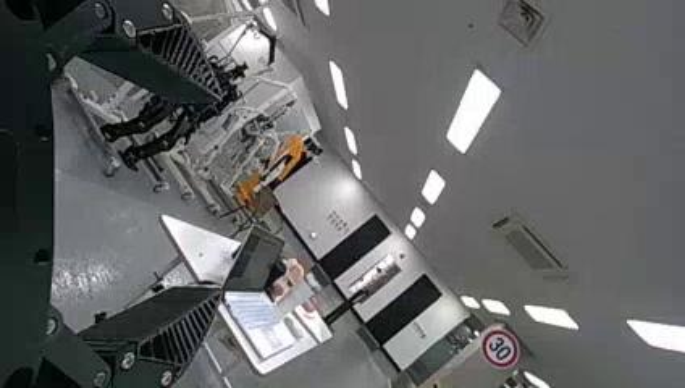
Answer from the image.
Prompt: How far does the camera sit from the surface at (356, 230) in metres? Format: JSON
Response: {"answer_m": 8.73}

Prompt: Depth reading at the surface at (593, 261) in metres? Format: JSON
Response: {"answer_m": 3.15}

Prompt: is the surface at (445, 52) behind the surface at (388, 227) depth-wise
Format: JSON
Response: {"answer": false}

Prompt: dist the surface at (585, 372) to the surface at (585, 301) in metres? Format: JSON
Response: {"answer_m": 2.27}

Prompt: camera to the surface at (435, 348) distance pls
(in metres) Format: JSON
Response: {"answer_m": 9.14}

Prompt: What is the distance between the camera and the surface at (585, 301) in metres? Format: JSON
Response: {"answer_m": 3.76}

